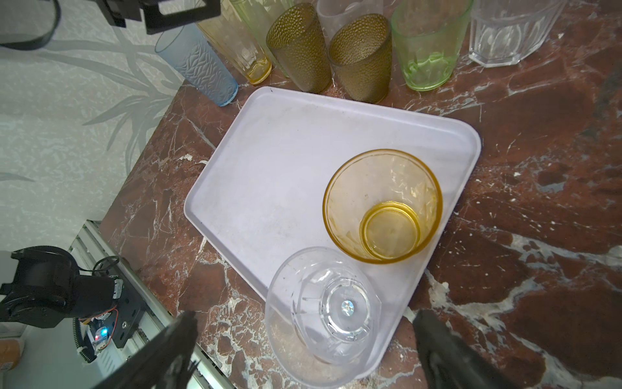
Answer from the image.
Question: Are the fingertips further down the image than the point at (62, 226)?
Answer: Yes

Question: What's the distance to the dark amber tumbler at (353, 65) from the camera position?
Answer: About 24.6 centimeters

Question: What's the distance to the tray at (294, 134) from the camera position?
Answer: About 35.5 centimeters

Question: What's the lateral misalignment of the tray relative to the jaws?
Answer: 1.7 centimeters to the left

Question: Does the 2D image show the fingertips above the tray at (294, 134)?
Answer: No

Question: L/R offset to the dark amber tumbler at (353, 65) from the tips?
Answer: 5.4 centimeters to the right

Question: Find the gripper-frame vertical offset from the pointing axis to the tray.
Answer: 1.3 centimeters up

